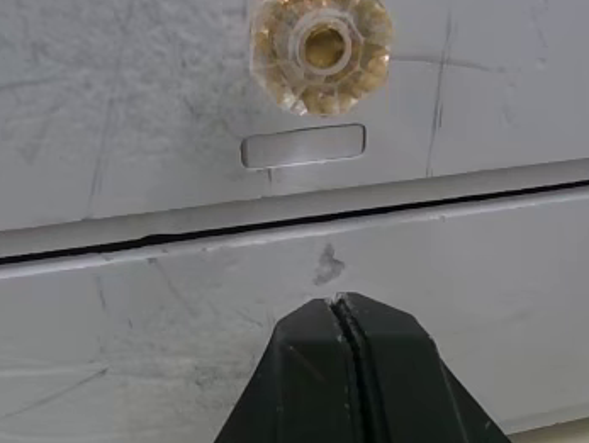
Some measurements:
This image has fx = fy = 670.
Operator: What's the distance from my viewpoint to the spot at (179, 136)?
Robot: About 93 millimeters.
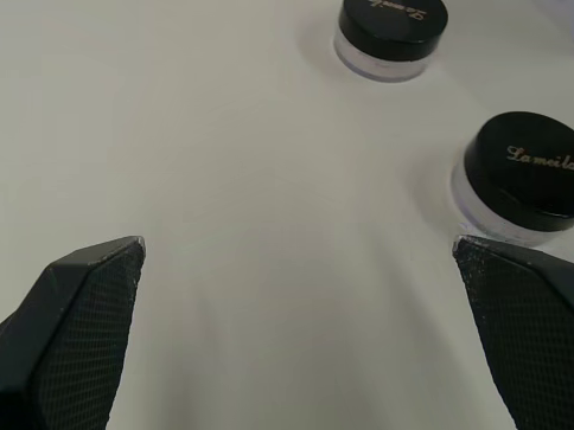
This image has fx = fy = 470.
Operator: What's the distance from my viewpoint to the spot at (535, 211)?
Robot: About 178 millimeters.
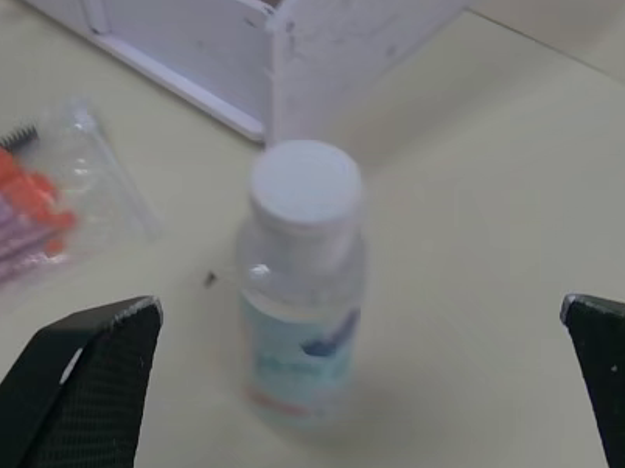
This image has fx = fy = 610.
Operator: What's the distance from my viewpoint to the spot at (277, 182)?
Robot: About 125 millimeters.
